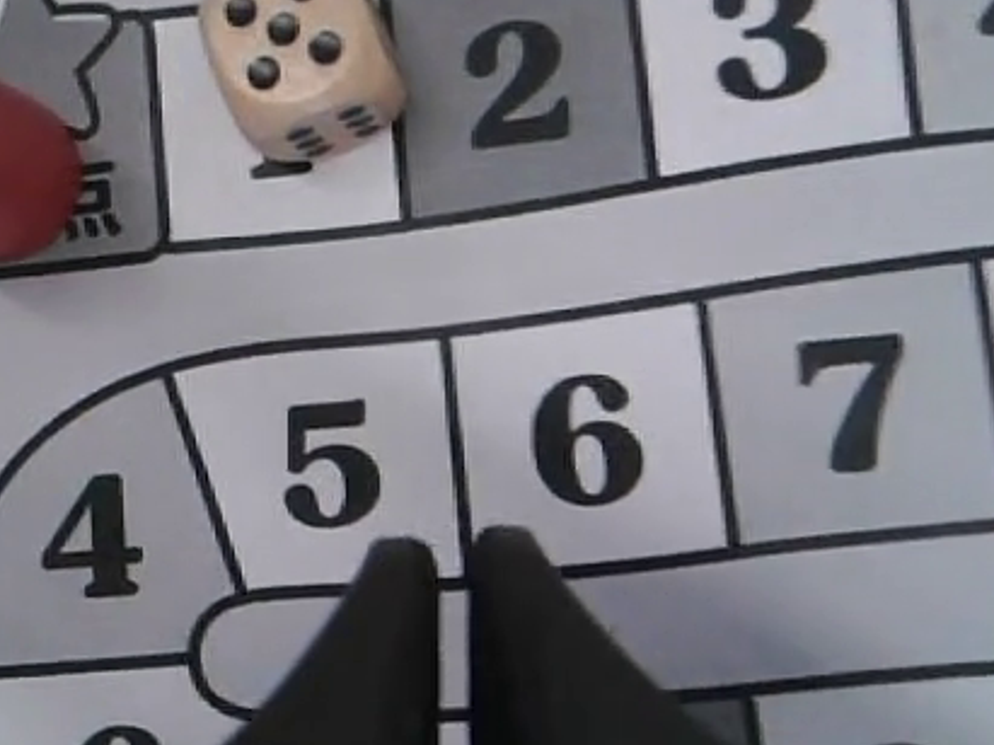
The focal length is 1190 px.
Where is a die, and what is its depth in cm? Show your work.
Location: (296, 39)
Edges: (219, 82), (380, 21)
Apparent size = sqrt((380 - 219)^2 + (82 - 21)^2) = 172 px
True size: about 2.9 cm
Depth = focal length * true size / apparent size = 1190 * 2.9 / 172 = 20.1 cm
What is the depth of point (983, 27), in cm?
21.0
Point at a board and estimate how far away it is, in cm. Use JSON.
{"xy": [748, 272], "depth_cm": 21.3}
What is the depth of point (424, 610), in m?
0.097
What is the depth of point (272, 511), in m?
0.224
